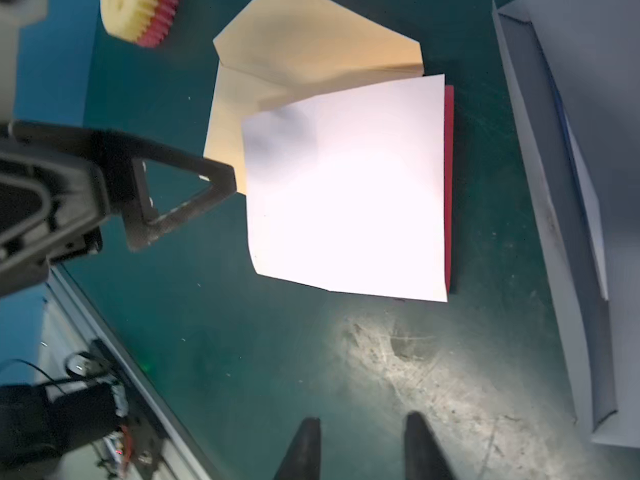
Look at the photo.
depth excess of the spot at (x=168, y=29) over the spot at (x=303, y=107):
12.8 cm
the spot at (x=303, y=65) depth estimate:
27.5 cm
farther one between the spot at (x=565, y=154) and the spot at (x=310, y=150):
the spot at (x=310, y=150)
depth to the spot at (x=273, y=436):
30.2 cm
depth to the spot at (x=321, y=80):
26.5 cm
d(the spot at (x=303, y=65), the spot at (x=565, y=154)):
19.7 cm
